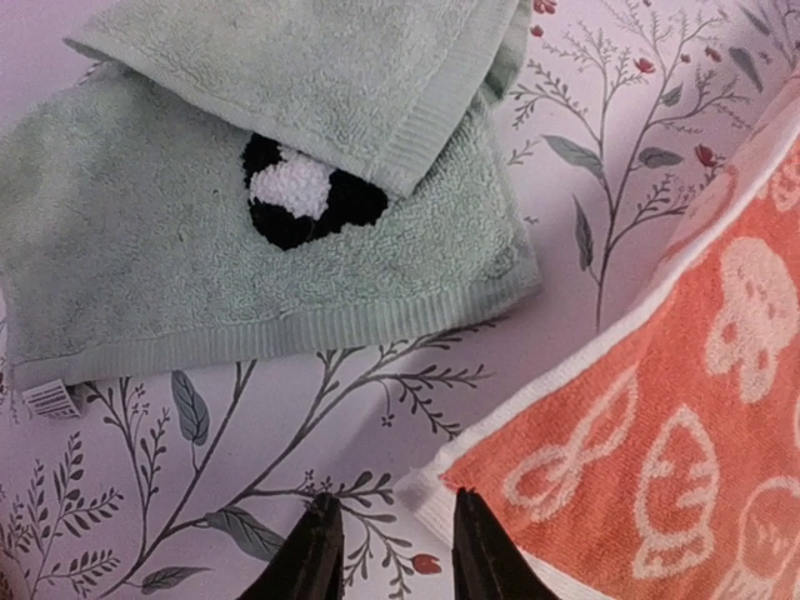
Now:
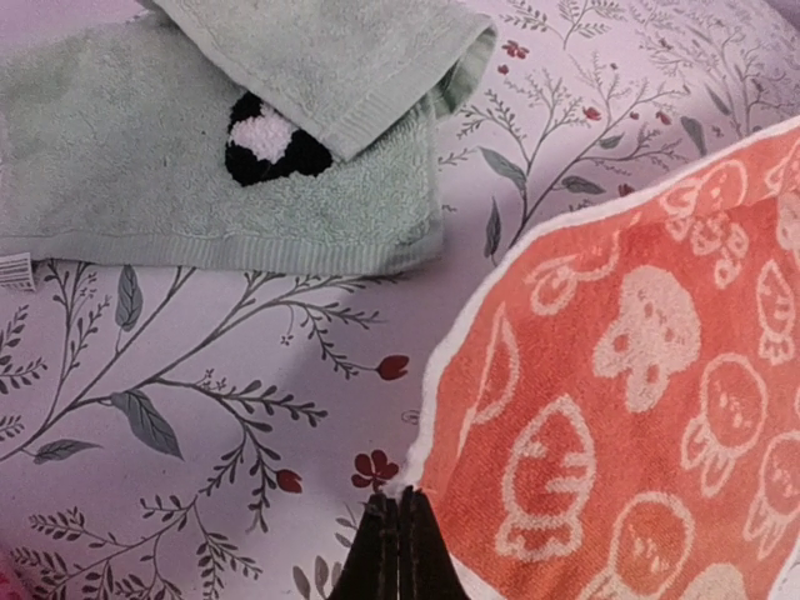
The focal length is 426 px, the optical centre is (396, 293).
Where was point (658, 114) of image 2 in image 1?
[706, 51]
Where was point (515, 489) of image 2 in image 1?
[648, 513]
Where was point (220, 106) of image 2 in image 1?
[227, 156]
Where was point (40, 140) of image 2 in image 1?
[31, 243]
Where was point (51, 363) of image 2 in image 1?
[126, 491]
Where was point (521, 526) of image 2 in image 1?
[658, 548]
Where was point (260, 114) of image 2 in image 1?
[281, 159]
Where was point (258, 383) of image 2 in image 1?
[368, 474]
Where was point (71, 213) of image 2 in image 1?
[92, 320]
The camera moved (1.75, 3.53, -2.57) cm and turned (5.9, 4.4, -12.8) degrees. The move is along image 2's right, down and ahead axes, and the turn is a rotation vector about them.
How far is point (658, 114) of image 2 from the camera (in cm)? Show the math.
Same point in image 1: (706, 51)
Lens distortion: too large to triangulate
Depth ≈ 21.1 cm
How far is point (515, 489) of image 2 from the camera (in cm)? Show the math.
Same point in image 1: (648, 513)
Lens distortion: too large to triangulate
Depth ≈ 13.8 cm
